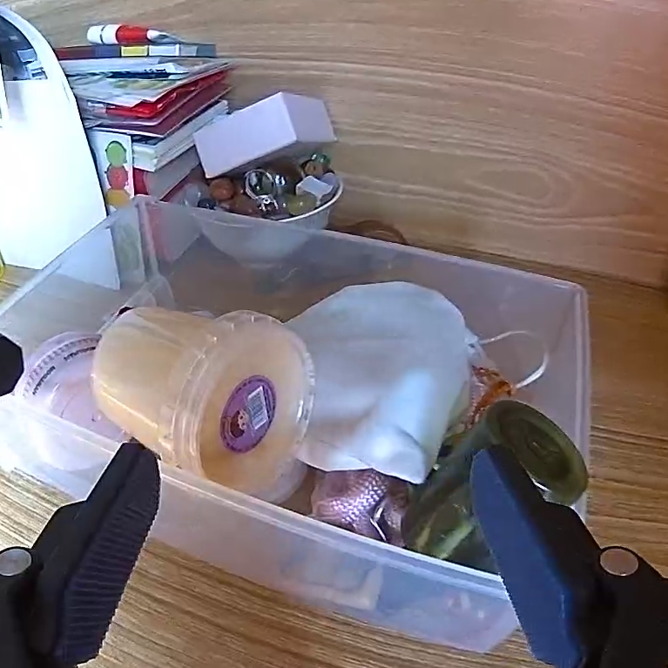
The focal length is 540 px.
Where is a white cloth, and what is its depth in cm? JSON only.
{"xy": [390, 347], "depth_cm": 20.1}
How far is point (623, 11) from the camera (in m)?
0.257
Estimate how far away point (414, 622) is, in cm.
17.0
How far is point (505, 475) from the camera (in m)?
0.096
